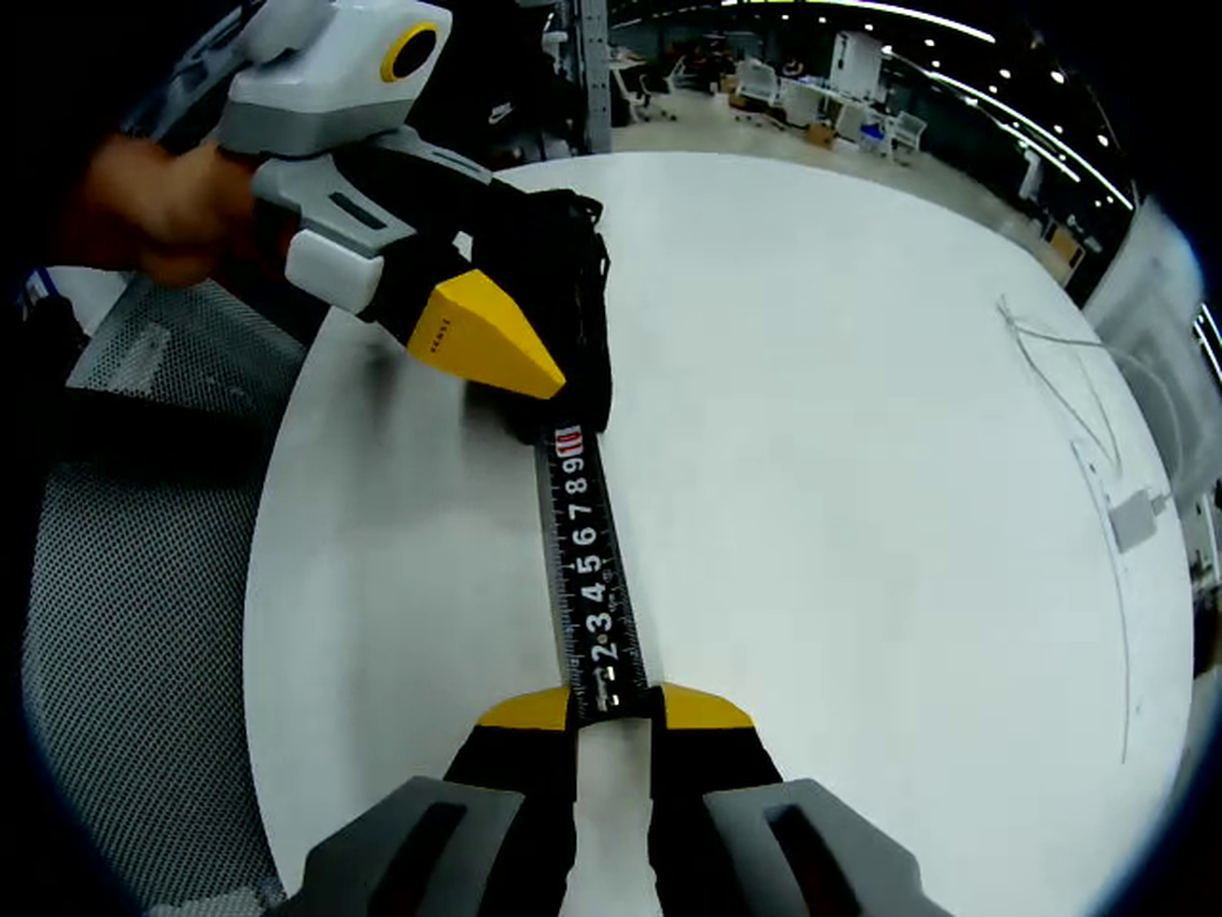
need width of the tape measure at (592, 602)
2.3cm

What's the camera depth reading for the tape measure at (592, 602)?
11.8cm

